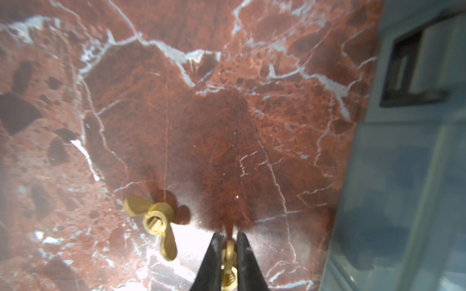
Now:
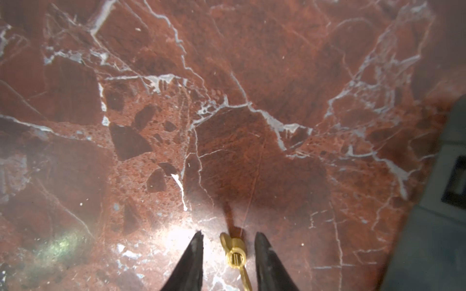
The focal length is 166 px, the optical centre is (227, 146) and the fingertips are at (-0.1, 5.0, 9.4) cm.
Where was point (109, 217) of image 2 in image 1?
[17, 203]
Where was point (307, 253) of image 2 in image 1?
[244, 206]
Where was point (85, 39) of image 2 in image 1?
out of view
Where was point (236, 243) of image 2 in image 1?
[156, 206]
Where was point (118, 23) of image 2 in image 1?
out of view
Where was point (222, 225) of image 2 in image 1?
[143, 190]
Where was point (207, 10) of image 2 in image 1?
out of view
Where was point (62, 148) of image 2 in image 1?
out of view
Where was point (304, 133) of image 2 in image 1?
[212, 59]
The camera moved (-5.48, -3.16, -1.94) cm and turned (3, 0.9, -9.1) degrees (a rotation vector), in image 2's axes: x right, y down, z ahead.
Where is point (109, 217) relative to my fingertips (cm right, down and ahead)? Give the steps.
Match in image 1: (17, 203)
Lens distortion: small
With the camera's turn undone = (17, 203) rotated by (-3, -0.9, 9.1) degrees = (0, 178)
Shift in x = 0 − 109 = -109 px
Pixels from centre = 0 − 227 = -227 px
Depth = (focal length × move right − pixels from centre × move ahead) ÷ shift = (166 × (-5.48) − (-227) × (-1.94)) ÷ (-109) = (-909.68 − 440.38) ÷ (-109) = -1350.06 ÷ (-109) = 12.4 cm
Right of the camera ≈ -8.8 cm
Down from the camera ≈ 5.0 cm
Offset = (right, down, depth) − fingertips = (-8.8, 5.0, 12.4) − (-0.1, 5.0, 9.4) = (-8.7, 0.0, 3.0) cm
Is that point where the fingertips would close? no
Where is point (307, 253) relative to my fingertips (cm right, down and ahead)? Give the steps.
Match in image 1: (244, 206)
Lens distortion: small
With the camera's turn undone = (244, 206) rotated by (-3, -0.9, 9.1) degrees = (231, 218)
Shift in x = 231 − 307 = -76 px
Pixels from centre = 231 − 227 = 4 px
Depth = (focal length × move right − pixels from centre × move ahead) ÷ shift = (166 × (-5.48) − 4 × (-1.94)) ÷ (-76) = (-909.68 − (-7.76)) ÷ (-76) = -901.92 ÷ (-76) = 11.9 cm
Right of the camera ≈ 5.8 cm
Down from the camera ≈ 7.2 cm
Offset = (right, down, depth) − fingertips = (5.8, 7.2, 11.9) − (-0.1, 5.0, 9.4) = (5.9, 2.2, 2.5) cm
Is that point where the fingertips would close? no
